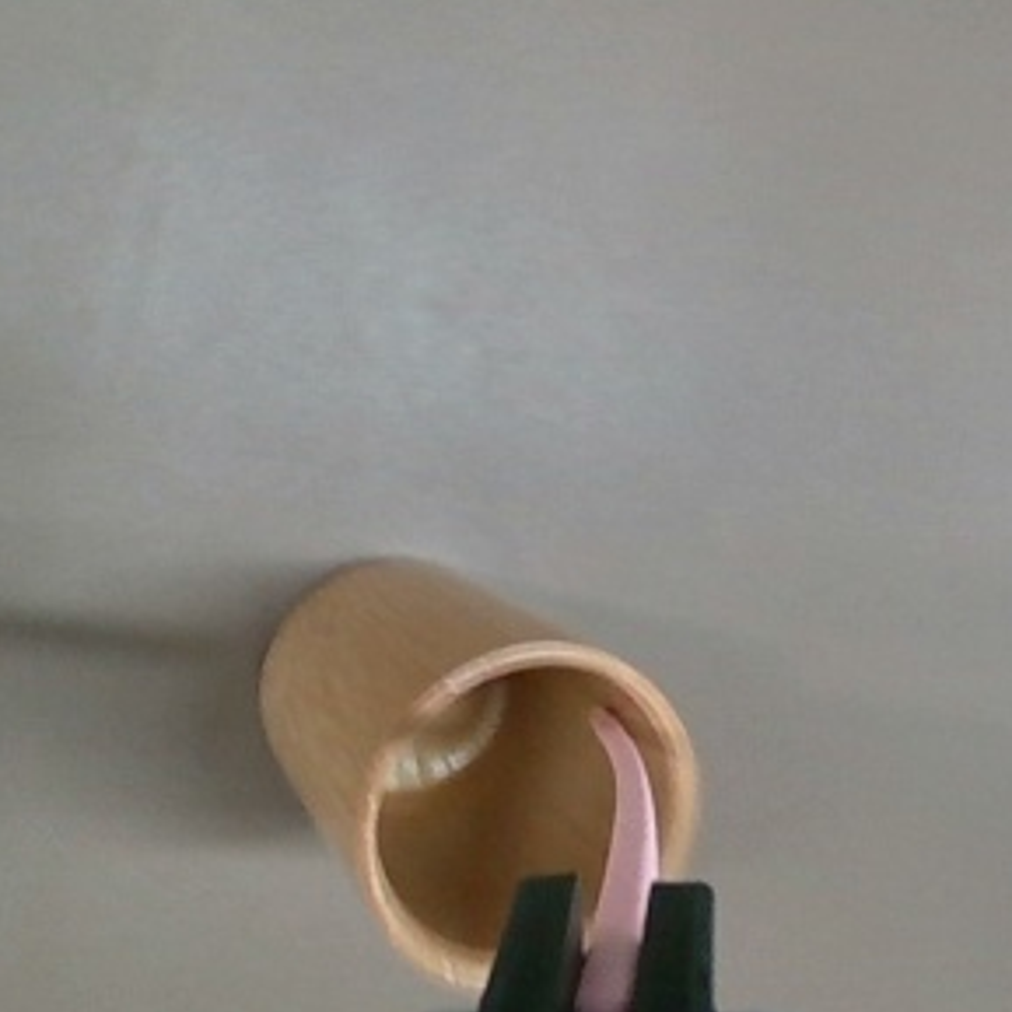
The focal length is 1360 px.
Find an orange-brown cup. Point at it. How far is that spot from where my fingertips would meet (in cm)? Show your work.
Where the fingertips would meet: pixel (612, 954), depth ~ 16.4 cm
Orange-brown cup: pixel (425, 709), depth ~ 29.8 cm
Forward = object depth - fingertip depth = 29.8 - 16.4 = 13.4 cm
Right of the fingertips ~ -5.0 cm
Down from the fingertips ~ -0.5 cm
Total distance = sqrt(forward**2 + right**2 + down**2) = sqrt(13.4**2 + (-5.0)**2 + (-0.5)**2) = 14.3 cm
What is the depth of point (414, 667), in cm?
31.5
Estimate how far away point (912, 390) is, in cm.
48.1
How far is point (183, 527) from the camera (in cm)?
38.1
